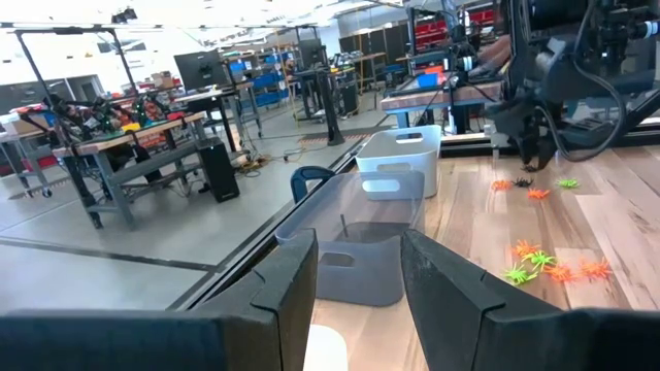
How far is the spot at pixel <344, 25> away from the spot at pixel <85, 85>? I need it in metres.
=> 3.48
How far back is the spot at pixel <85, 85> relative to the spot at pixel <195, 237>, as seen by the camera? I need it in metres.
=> 0.70
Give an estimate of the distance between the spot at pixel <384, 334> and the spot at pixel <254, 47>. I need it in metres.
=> 5.31
